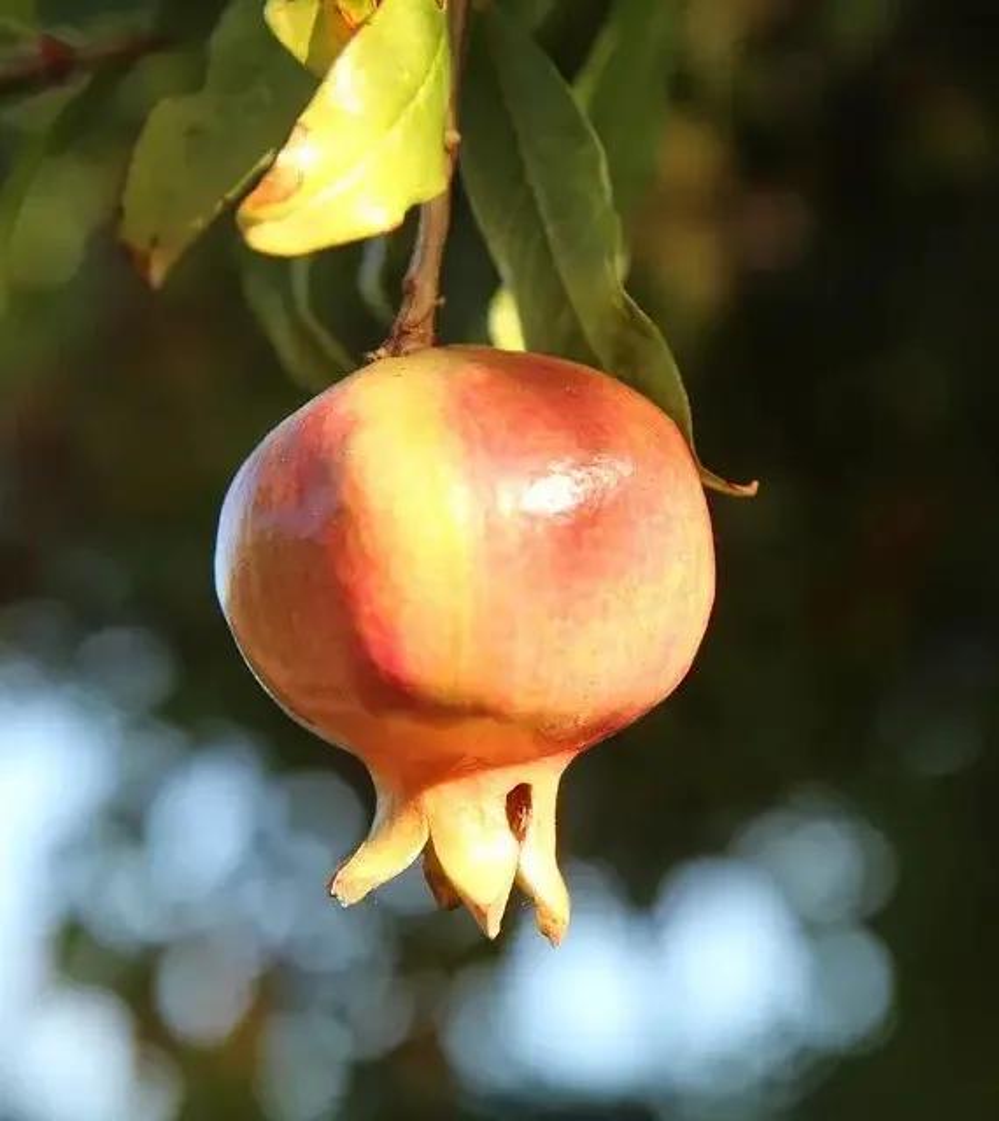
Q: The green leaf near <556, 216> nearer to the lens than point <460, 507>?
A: No.
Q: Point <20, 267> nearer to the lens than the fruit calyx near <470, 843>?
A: No.
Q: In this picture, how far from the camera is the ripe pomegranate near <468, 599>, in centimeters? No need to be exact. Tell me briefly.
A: In camera coordinates, the ripe pomegranate near <468, 599> has a depth of 44cm.
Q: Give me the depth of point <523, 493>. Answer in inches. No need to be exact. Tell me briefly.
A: From where the picture was taken, point <523, 493> is about 18in away.
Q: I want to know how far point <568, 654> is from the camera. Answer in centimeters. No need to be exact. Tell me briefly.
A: Looking through the camera, point <568, 654> is about 45cm away.
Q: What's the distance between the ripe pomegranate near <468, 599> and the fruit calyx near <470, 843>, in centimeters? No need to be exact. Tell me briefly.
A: The ripe pomegranate near <468, 599> and the fruit calyx near <470, 843> sit about 5cm from each other.
